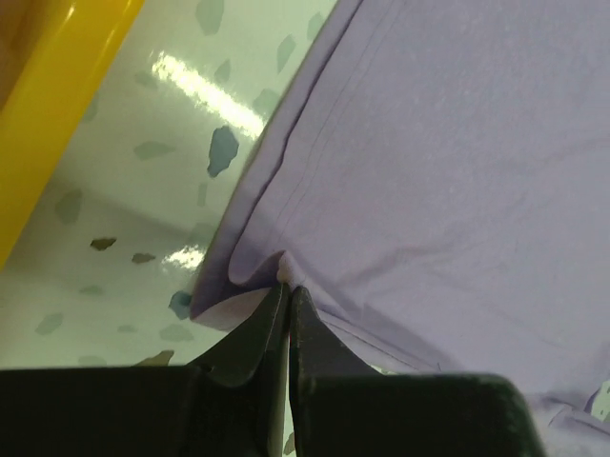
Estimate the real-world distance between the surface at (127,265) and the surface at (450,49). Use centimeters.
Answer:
about 19.3 cm
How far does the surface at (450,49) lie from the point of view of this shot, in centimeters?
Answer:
about 19.8 cm
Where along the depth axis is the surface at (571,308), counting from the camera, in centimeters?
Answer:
about 40.4 cm
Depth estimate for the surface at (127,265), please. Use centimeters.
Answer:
about 15.4 cm
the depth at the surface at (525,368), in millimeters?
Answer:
about 393 mm
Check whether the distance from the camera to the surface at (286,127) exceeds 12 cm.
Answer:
yes
